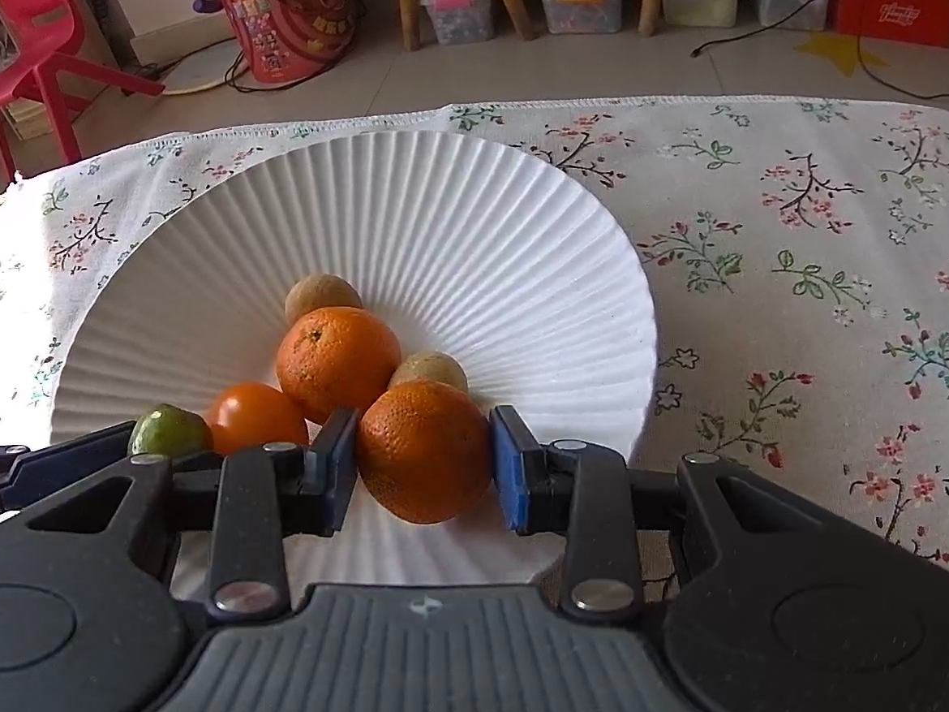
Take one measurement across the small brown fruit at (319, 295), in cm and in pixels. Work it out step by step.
Real size ~ 2.7 cm
Edges: (284, 304), (353, 287)
Size in the image = sqrt((353 - 284)**2 + (304 - 287)**2) = 71 px
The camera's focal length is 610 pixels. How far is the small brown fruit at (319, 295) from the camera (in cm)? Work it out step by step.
Distance = focal length * real size / size in the image = 610 * 2.7 / 71 = 23.2 cm
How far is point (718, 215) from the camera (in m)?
0.24
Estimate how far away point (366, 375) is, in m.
0.19
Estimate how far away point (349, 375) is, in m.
0.19
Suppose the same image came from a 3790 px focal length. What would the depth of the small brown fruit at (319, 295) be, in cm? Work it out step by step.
Distance = focal length * real size / size in the image = 3790 * 2.7 / 71 = 144.1 cm
